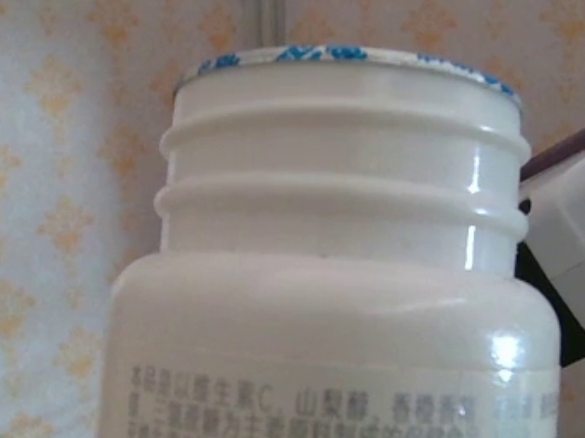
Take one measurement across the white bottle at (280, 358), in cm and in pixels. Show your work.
Real span ≈ 4.3 cm
Opposite edges: (106, 348), (558, 375)
Span in the image = √((558 − 106)² + (375 − 348)²) = 453 px
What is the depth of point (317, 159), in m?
0.059
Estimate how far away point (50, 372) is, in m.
0.624
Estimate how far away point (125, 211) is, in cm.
67.4
